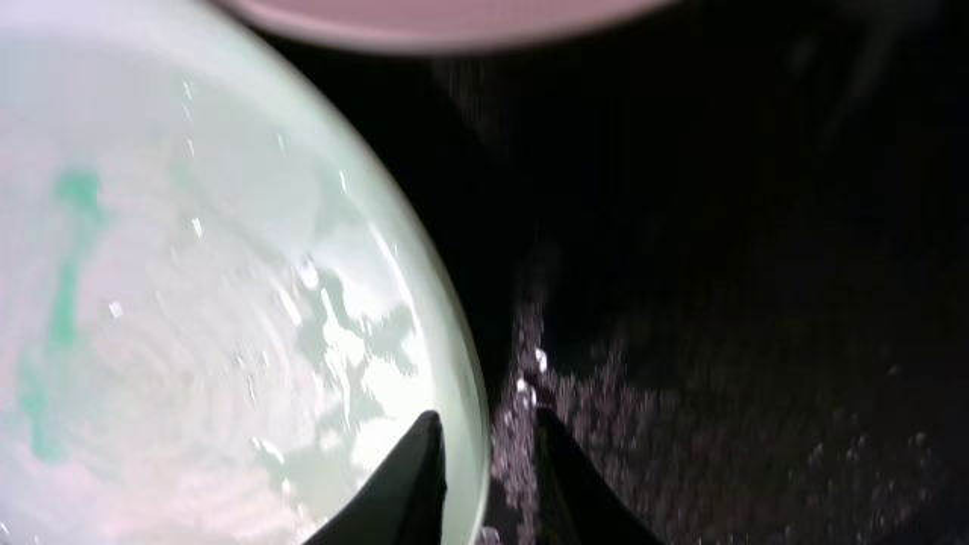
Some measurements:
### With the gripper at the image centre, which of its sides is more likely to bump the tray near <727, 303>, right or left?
right

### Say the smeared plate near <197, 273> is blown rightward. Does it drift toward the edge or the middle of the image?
the middle

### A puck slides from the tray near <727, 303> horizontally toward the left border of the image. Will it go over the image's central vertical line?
yes

